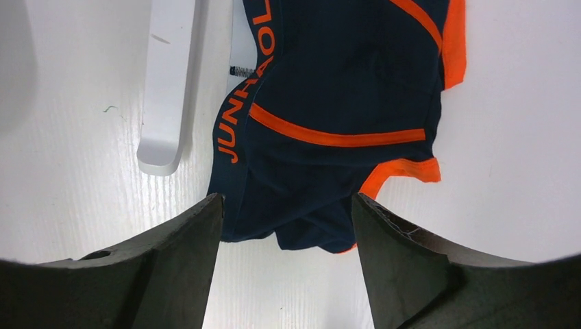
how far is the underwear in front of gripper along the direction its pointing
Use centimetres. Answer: around 8.1 cm
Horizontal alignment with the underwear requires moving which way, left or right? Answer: right
